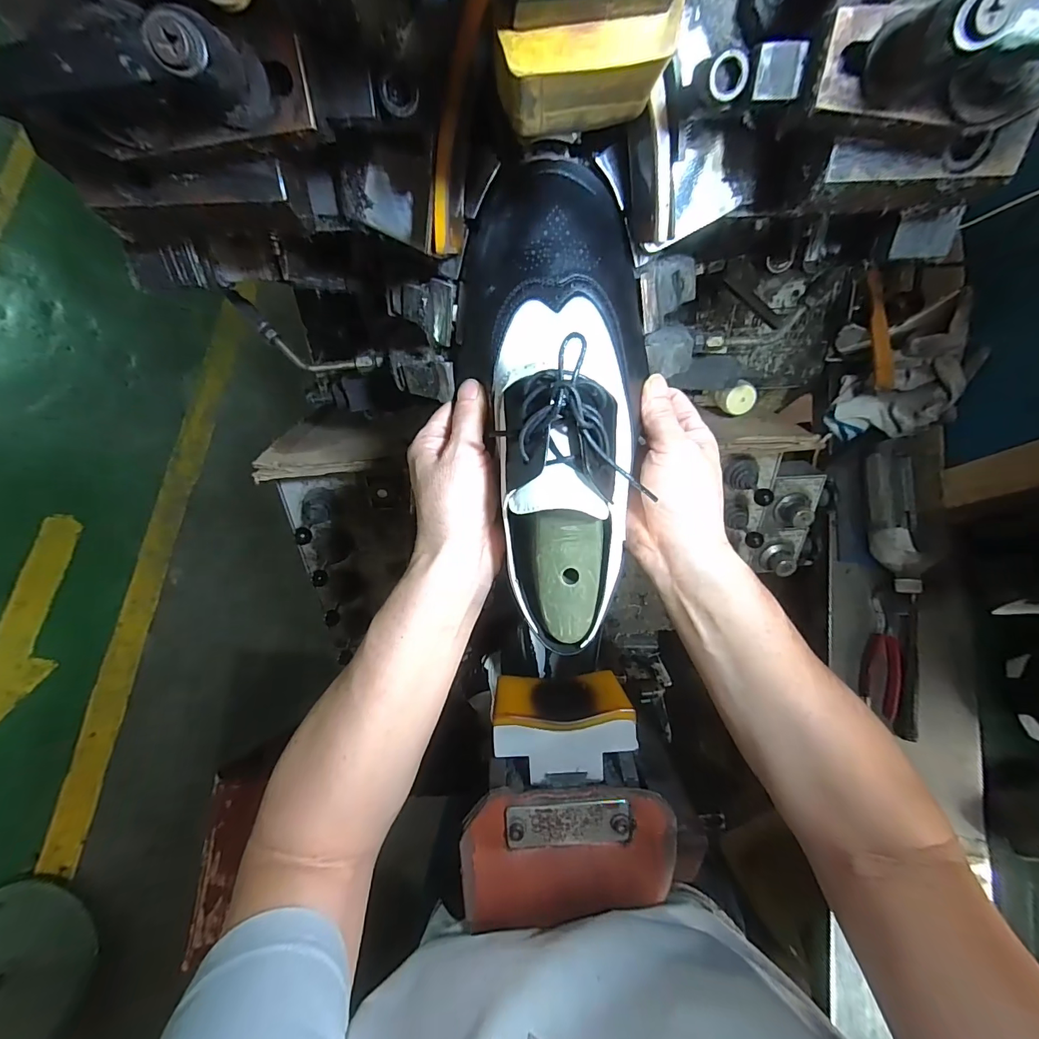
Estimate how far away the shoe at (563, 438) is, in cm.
25.7
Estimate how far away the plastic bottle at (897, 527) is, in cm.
66.0
